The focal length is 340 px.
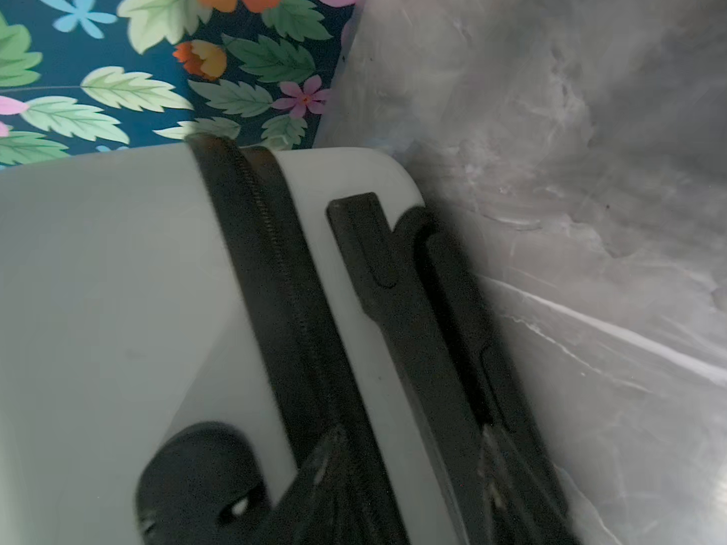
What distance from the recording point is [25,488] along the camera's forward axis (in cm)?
11.4

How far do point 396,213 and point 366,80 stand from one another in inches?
4.73

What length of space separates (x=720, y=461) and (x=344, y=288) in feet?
0.48

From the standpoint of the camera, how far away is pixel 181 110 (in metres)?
0.30

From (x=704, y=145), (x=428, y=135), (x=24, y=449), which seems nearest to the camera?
(x=704, y=145)

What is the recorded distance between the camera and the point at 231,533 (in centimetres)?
11.5

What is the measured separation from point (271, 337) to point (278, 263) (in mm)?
26

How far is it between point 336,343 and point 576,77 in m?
0.13

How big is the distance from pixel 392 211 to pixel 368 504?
4.57 inches

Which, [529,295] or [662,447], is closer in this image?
[662,447]

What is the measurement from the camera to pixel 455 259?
17.3 cm

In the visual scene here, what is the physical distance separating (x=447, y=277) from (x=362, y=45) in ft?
0.55

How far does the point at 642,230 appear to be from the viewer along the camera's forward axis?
0.345 ft

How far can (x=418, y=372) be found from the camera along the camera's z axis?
0.466ft

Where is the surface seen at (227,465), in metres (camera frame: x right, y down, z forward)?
(-0.043, 0.058, 0.119)

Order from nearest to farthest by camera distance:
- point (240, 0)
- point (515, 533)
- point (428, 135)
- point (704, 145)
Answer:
point (515, 533), point (704, 145), point (428, 135), point (240, 0)

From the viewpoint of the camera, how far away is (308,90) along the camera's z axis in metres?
0.31

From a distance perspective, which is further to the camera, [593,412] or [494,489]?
[593,412]

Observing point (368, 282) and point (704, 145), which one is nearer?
point (704, 145)

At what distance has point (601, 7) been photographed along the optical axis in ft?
0.32

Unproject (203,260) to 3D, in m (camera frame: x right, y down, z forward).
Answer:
(-0.058, -0.005, 0.134)

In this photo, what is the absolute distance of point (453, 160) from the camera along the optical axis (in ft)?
0.59

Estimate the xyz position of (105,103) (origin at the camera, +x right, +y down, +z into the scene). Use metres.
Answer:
(-0.192, -0.120, 0.276)
